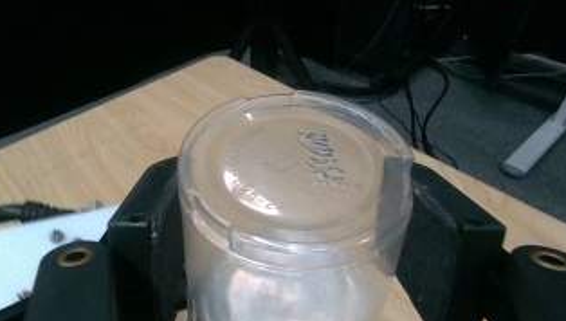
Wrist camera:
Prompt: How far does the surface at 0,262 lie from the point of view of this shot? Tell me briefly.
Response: Approximately 110 mm.

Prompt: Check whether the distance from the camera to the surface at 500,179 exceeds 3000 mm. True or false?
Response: false

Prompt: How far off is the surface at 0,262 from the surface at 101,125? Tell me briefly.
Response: Somewhere around 397 mm.

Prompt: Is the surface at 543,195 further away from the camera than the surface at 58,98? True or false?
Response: true

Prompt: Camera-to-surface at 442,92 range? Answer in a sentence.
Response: It's about 1701 mm away.

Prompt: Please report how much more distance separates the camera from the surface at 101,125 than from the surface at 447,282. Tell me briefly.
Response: 396 mm.

